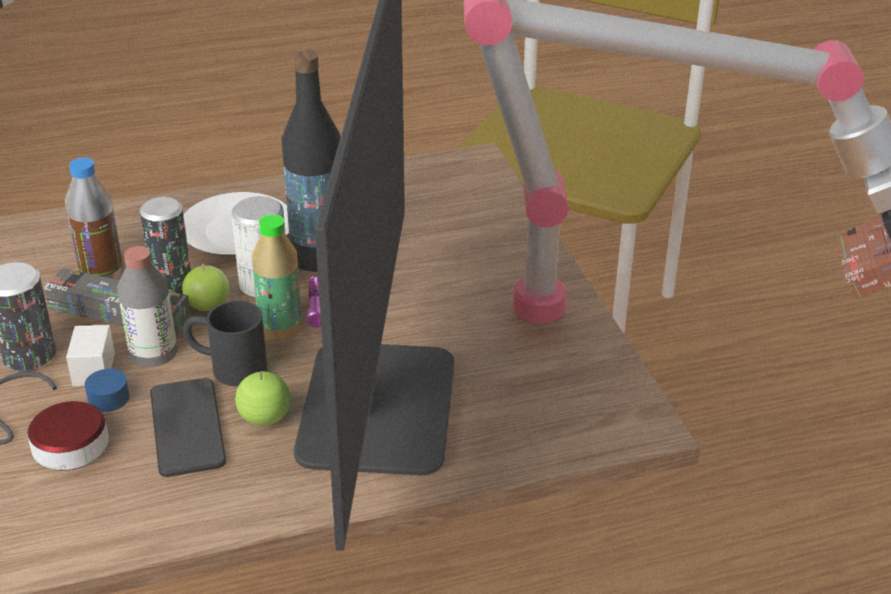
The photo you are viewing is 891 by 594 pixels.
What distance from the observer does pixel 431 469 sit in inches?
56.44

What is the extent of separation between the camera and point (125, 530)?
4.491ft

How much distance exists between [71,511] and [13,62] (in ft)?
9.739

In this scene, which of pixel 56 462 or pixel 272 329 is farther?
pixel 272 329

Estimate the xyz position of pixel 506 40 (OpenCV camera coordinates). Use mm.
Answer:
(68, -285, 1441)

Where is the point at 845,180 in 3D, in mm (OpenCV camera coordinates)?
(1082, -315, 3501)

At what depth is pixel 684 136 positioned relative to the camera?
9.050 ft

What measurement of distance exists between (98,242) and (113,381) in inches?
9.45

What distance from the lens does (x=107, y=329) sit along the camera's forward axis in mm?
1571

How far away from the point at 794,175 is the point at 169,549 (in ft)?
8.420

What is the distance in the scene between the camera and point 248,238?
64.58 inches

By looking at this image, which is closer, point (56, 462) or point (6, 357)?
point (56, 462)

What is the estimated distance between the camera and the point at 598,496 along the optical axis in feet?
8.342

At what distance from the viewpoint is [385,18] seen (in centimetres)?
137.2

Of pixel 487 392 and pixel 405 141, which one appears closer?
pixel 487 392

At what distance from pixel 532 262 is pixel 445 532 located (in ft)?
3.215

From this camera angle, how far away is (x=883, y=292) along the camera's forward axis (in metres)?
3.090
